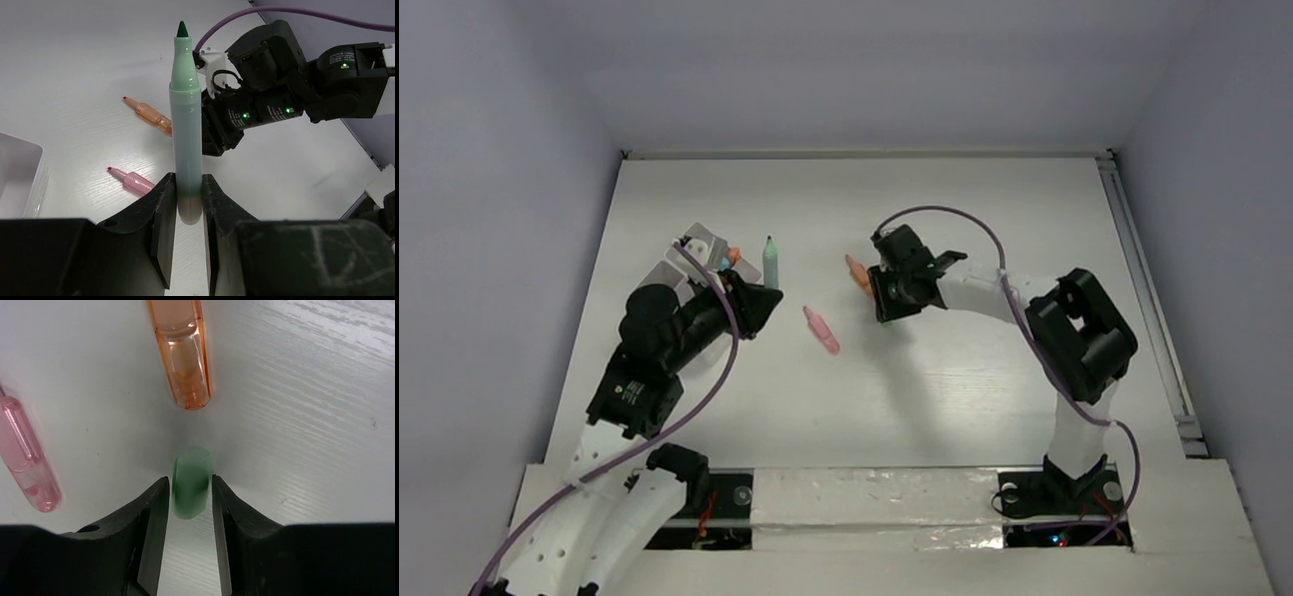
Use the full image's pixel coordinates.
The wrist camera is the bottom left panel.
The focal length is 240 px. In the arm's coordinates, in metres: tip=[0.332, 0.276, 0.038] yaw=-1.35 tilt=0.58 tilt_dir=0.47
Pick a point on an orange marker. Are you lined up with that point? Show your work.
Orange marker: pixel (182, 351)
Spot straight below the gripper: (190, 480)
Offset right in the image ≈ -0.003 m
Offset up in the image ≈ 0.073 m
Image right, in the arm's axes = (cos(yaw), sin(yaw)) = (cos(-1.35), sin(-1.35)) = (0.219, -0.976)
Image up, in the arm's axes = (-sin(yaw), cos(yaw)) = (0.976, 0.219)
Move = offset right × image right + offset up × image up = -0.003 × (0.219, -0.976) + 0.073 × (0.976, 0.219) = (0.071, 0.019) m
New position = tip + move = (0.332, 0.276) + (0.071, 0.019) = (0.403, 0.295) m
Distance to move = √(0.071² + 0.019²) = 0.073 m
Lined up (within 0.02 m)? 0.073 ≥ 0.02, so no
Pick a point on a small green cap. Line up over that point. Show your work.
Small green cap: pixel (191, 485)
Spot straight below the gripper: (190, 480)
Offset right in the image ≈ 0.000 m
Offset up in the image ≈ -0.003 m
Image right, in the arm's axes = (cos(yaw), sin(yaw)) = (cos(-1.35), sin(-1.35)) = (0.219, -0.976)
Image up, in the arm's axes = (-sin(yaw), cos(yaw)) = (0.976, 0.219)
Move = offset right × image right + offset up × image up = 0.000 × (0.219, -0.976) + (-0.003) × (0.976, 0.219) = (-0.003, -0.001) m
New position = tip + move = (0.332, 0.276) + (-0.003, -0.001) = (0.329, 0.275) m
Distance to move = √((-0.003)² + (-0.001)²) = 0.003 m
Lined up to begin with (within 0.02 m)? 0.003 < 0.02, so yes
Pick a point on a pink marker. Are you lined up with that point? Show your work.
Pink marker: pixel (28, 460)
Spot straight below the gripper: (190, 480)
Offset right in the image ≈ -0.115 m
Offset up in the image ≈ 0.006 m
Image right, in the arm's axes = (cos(yaw), sin(yaw)) = (cos(-1.35), sin(-1.35)) = (0.219, -0.976)
Image up, in the arm's axes = (-sin(yaw), cos(yaw)) = (0.976, 0.219)
Move = offset right × image right + offset up × image up = -0.115 × (0.219, -0.976) + 0.006 × (0.976, 0.219) = (-0.019, 0.114) m
New position = tip + move = (0.332, 0.276) + (-0.019, 0.114) = (0.313, 0.390) m
Distance to move = √((-0.019)² + 0.114²) = 0.116 m
Lined up (within 0.02 m)? 0.116 ≥ 0.02, so no
